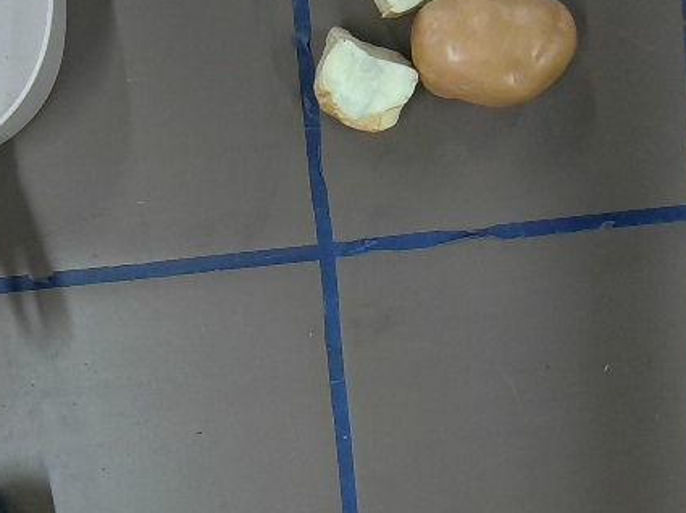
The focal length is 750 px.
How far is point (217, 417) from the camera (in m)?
0.489
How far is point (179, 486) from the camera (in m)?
0.495
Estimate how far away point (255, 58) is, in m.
0.464
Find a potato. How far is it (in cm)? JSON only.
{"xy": [494, 44], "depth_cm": 42.3}
